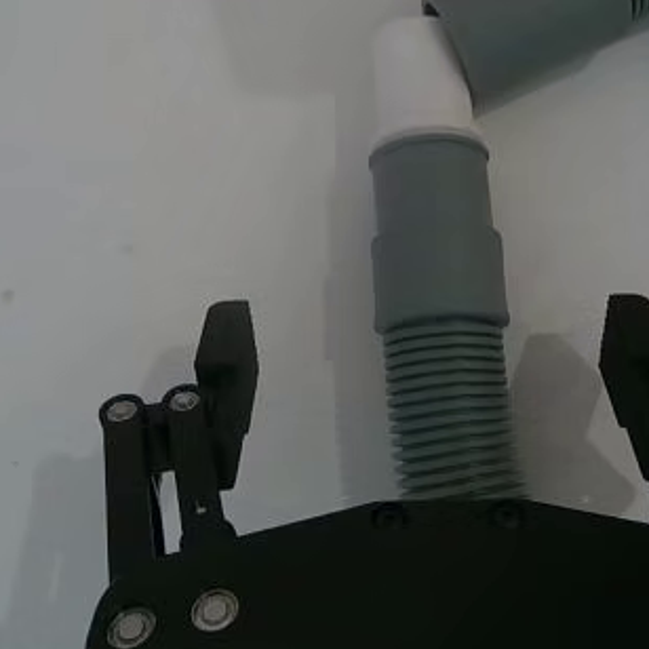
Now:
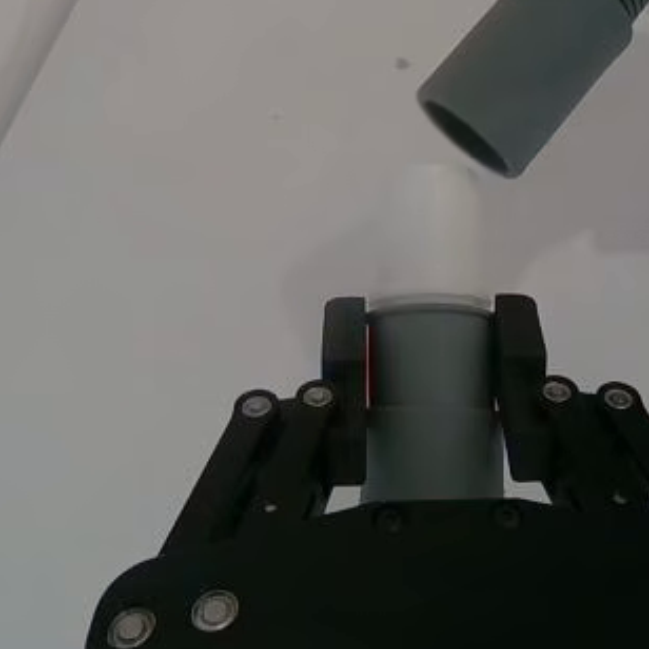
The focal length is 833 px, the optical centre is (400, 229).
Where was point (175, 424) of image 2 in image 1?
out of view
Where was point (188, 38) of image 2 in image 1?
out of view
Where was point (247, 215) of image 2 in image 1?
out of view
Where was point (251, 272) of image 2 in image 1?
out of view
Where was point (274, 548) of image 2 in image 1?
on the gripper
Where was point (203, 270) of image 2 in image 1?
out of view
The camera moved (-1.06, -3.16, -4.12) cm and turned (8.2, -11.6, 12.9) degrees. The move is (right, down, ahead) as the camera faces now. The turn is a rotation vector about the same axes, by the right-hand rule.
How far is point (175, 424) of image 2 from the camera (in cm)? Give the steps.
Match in image 1: out of view, so can't triangulate
Depth ≈ 20.7 cm
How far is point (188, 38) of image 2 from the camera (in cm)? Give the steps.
Match in image 1: out of view, so can't triangulate
Depth ≈ 27.3 cm
